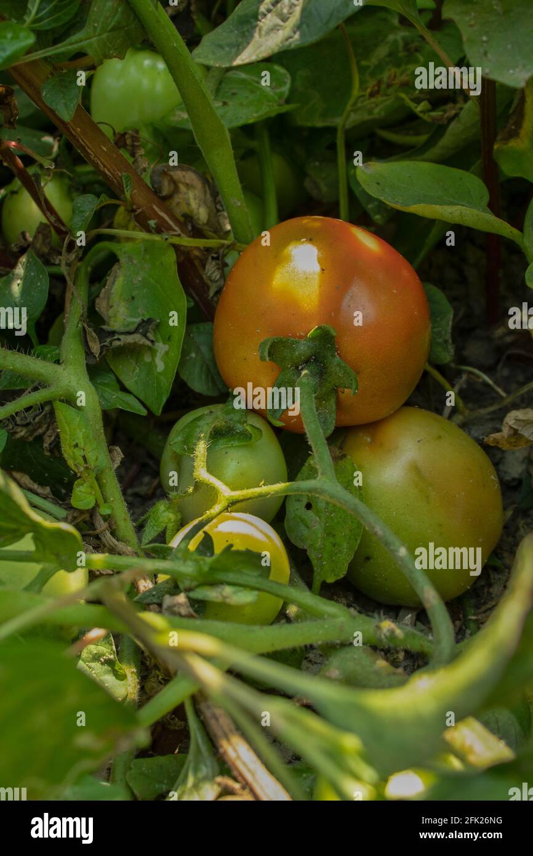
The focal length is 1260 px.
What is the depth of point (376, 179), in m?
0.413
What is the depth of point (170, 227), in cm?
44.2
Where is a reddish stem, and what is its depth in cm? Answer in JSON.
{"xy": [114, 178], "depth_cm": 43.1}
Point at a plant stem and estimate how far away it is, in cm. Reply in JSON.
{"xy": [92, 398], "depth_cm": 41.0}
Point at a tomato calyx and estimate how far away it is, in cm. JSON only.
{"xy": [311, 369], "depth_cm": 40.3}
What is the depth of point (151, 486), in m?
0.471
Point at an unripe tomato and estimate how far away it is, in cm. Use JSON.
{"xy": [333, 298], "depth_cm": 40.2}
